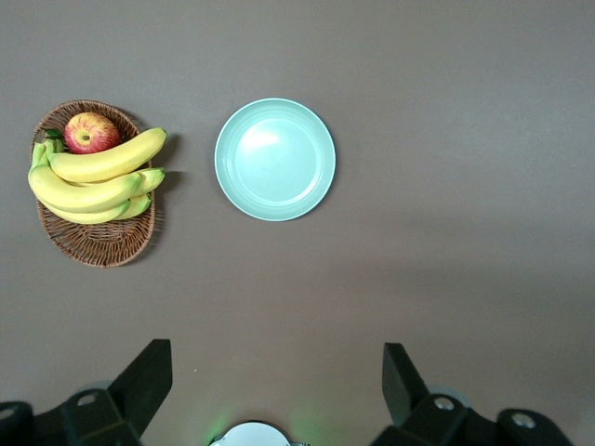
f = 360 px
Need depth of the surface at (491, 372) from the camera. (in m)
It's roughly 0.668 m from the lens.
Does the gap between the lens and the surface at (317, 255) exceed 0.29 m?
yes
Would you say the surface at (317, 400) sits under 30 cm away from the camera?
no
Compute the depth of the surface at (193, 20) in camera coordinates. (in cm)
Approximately 57.3 cm.
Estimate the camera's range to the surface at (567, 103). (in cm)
It's 57.7 cm away.
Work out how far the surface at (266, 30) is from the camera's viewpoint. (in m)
About 0.572 m.
